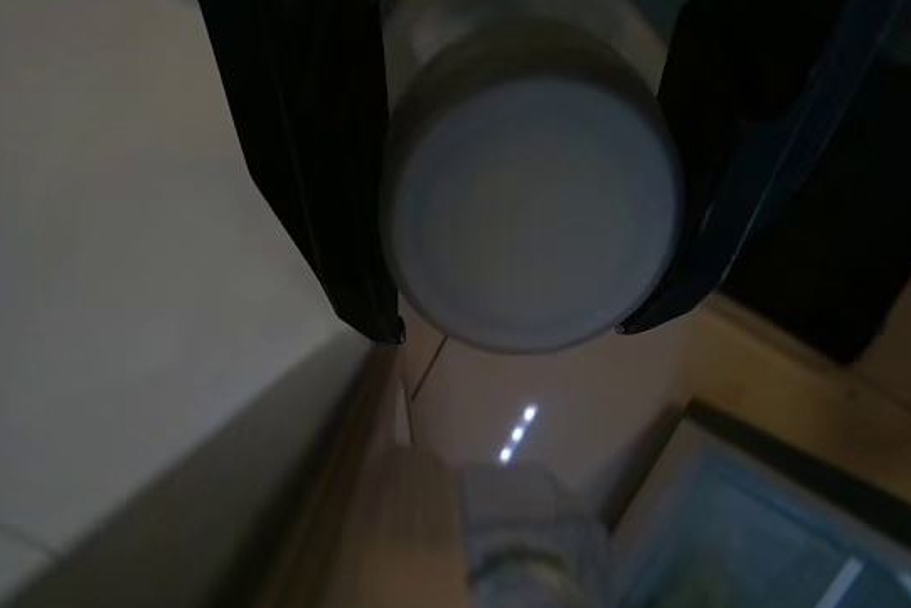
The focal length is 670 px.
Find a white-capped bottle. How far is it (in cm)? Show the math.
Position in the image: (532, 213)
Opposite edges: (384, 168), (677, 168)
Span in pixels = 677 - 384 = 293 px
Physical span ≈ 3.2 cm
Distance = focal length · physical span / span in pixels = 670 · 3.2 / 293 = 7.3 cm
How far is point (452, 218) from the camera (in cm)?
7.5
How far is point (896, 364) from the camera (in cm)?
80.8
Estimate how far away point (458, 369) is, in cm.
76.5
